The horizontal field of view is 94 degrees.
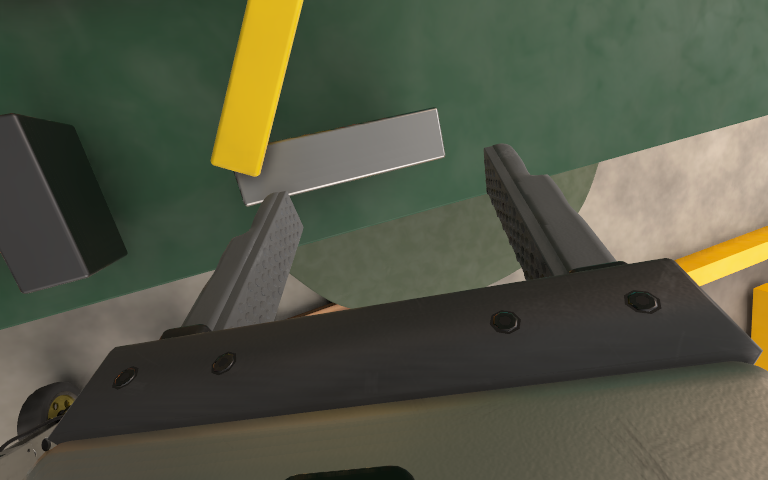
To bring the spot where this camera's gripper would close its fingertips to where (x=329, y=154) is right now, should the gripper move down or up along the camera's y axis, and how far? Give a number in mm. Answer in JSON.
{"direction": "up", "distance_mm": 26}

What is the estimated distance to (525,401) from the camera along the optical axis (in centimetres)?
4.7

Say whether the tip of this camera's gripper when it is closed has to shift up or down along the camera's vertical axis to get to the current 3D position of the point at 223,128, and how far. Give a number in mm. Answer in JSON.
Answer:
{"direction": "up", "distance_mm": 31}

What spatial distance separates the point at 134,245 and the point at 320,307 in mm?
1020

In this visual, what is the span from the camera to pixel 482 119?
0.983 feet

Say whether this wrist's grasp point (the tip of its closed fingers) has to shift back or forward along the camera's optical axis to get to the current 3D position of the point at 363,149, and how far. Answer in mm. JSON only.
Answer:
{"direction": "forward", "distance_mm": 52}

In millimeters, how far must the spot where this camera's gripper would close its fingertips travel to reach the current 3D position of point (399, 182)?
142

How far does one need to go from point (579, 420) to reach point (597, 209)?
1.71m

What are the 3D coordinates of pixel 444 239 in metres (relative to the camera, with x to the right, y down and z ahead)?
(0.205, -0.002, 1.220)

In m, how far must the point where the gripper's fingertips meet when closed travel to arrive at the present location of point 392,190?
0.14

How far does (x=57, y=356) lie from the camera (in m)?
1.07

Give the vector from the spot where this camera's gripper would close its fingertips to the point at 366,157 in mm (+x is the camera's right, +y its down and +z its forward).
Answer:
(-11, -26, 53)

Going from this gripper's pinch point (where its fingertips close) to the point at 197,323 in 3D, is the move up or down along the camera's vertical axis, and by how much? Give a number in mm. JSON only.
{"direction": "down", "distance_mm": 43}

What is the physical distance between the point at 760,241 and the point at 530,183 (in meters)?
2.32

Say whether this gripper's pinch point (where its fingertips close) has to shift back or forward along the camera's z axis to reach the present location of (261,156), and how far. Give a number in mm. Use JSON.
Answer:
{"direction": "forward", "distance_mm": 22}

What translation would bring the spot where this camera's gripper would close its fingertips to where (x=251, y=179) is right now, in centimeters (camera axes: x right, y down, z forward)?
(-7.1, -1.1, 3.9)

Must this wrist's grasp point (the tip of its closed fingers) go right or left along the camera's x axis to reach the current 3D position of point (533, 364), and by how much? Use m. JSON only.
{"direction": "right", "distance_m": 0.020}

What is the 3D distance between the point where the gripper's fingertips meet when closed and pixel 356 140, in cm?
6.3

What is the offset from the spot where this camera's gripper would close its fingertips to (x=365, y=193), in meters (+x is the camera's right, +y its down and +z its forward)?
(-0.016, -0.016, 0.134)

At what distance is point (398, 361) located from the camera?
5.8cm
